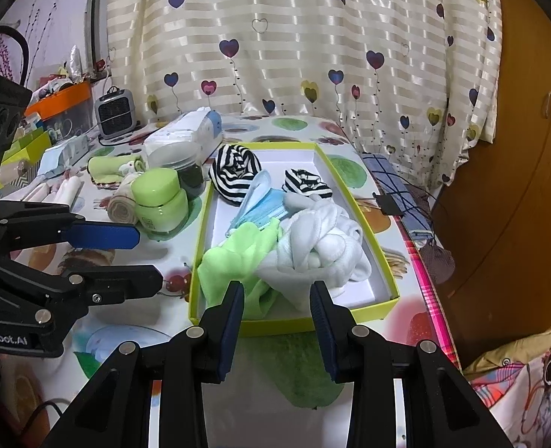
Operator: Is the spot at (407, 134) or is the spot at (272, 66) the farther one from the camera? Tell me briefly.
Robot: It's the spot at (407, 134).
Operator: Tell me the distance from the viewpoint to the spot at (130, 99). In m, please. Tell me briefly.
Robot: The depth is 0.477 m.
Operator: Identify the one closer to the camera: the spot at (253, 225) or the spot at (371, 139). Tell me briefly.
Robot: Going with the spot at (253, 225).
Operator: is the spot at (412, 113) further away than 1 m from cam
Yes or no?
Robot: no
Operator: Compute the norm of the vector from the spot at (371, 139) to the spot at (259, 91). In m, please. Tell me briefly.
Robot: I get 0.416 m.
